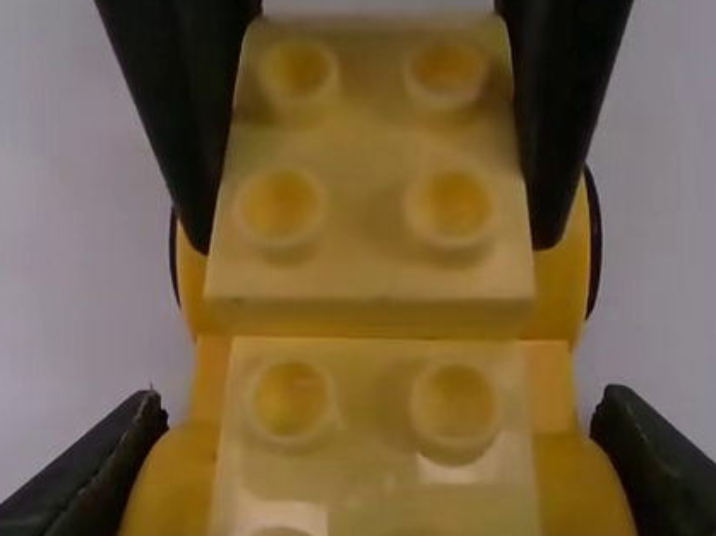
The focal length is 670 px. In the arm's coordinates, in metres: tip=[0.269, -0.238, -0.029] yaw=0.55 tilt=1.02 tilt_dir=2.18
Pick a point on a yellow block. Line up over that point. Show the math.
Yellow block: pixel (372, 209)
Going straight down, the gripper lands at: (365, 432)
Offset right in the image ~ 0.005 m
Offset up in the image ~ 0.014 m
Image right, in the arm's axes = (cos(yaw), sin(yaw)) = (cos(0.55), sin(0.55)) = (0.853, 0.523)
Image up, in the arm's axes = (-sin(yaw), cos(yaw)) = (-0.523, 0.853)
Move = offset right * image right + offset up * image up = 0.005 * (0.853, 0.523) + 0.014 * (-0.523, 0.853) = (-0.003, 0.015) m
New position = tip + move = (0.269, -0.238) + (-0.003, 0.015) = (0.266, -0.223) m
Length of the move = sqrt((-0.003)**2 + 0.015**2) = 0.015 m
Lined up before the move (within 0.02 m)? 0.015 < 0.02, so yes
